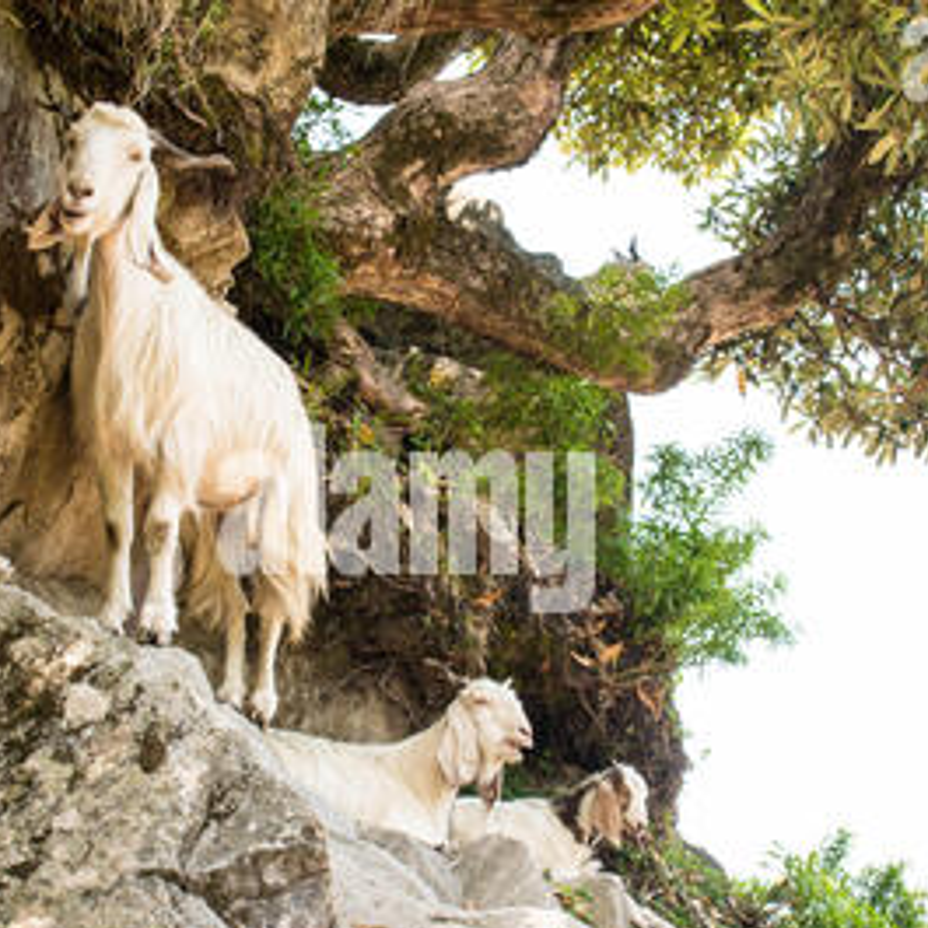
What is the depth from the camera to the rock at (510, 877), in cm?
562.3
